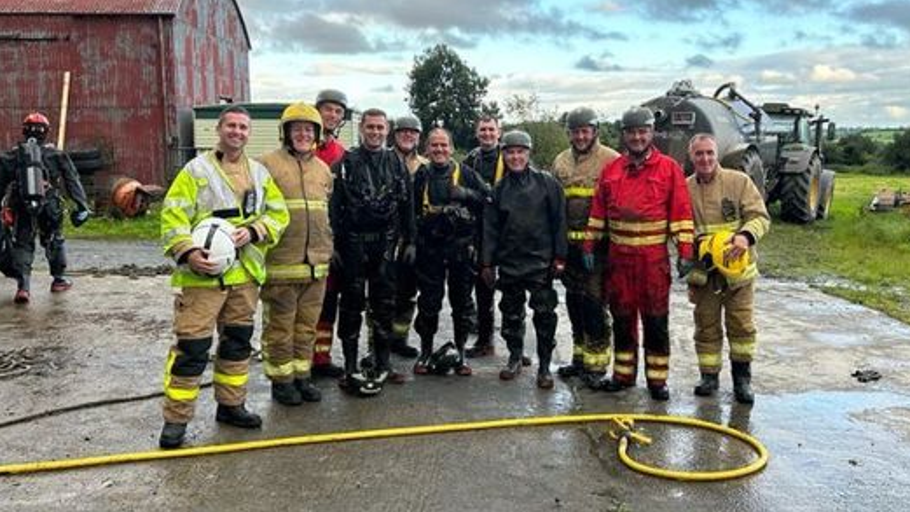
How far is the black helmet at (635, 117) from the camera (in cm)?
536.7
